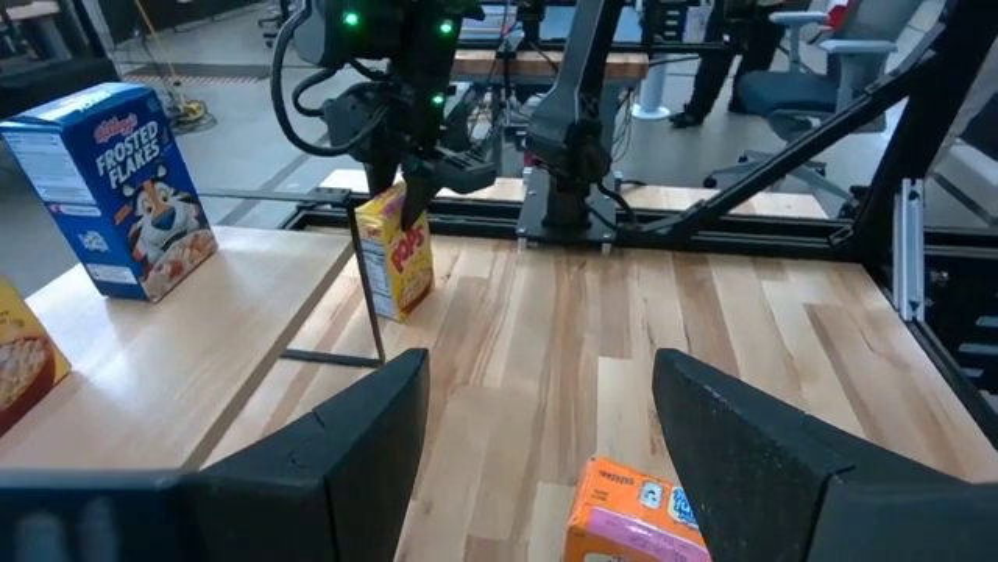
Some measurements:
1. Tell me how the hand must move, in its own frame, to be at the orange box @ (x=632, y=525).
0.050 m right / 0.129 m down / 0.085 m forward.
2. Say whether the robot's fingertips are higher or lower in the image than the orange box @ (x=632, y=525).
Higher.
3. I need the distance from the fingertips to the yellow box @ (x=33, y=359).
Roughly 0.304 m.
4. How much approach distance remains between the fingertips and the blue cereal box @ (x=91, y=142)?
Roughly 0.197 m.
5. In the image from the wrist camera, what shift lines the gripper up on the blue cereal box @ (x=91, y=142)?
0.244 m left / 0.035 m up.
